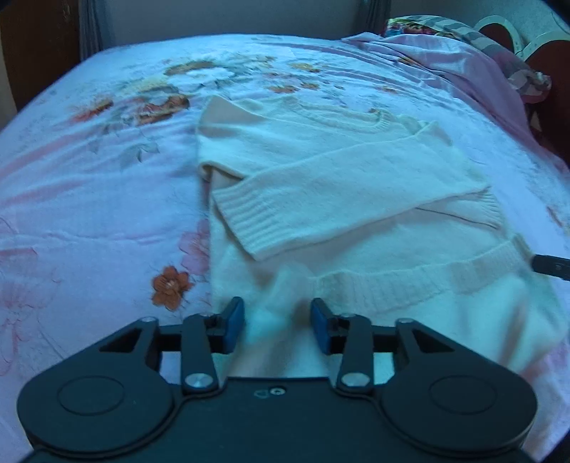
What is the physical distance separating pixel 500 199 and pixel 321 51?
691mm

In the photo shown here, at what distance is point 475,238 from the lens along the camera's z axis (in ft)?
0.75

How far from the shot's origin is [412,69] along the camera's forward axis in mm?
669

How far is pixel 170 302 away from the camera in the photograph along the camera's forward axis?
0.16 meters

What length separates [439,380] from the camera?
0.05 m

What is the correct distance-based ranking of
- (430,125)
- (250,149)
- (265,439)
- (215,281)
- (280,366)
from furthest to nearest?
1. (430,125)
2. (250,149)
3. (215,281)
4. (280,366)
5. (265,439)

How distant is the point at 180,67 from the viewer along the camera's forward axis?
0.49 metres

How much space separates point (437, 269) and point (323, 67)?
1.839 ft

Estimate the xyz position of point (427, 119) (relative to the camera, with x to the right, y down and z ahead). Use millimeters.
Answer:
(283, -233, 409)

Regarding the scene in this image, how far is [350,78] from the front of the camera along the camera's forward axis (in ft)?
1.66

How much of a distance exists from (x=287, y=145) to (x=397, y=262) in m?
0.17

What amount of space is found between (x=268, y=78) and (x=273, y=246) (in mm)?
395

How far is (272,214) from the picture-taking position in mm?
209

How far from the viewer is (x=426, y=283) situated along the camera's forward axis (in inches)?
7.32

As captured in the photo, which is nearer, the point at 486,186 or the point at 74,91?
the point at 486,186

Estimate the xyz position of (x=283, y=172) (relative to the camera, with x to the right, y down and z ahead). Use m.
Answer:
(0.004, -0.063, 0.238)

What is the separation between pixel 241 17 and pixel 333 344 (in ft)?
6.16

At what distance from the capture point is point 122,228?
0.20m

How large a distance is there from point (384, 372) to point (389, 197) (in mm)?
162

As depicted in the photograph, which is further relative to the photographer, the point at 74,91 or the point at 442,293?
the point at 74,91

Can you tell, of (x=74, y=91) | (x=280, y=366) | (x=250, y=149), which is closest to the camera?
(x=280, y=366)

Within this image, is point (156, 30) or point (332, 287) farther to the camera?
point (156, 30)

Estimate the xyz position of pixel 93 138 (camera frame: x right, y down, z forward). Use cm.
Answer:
(-26.7, -14.9, 29.2)
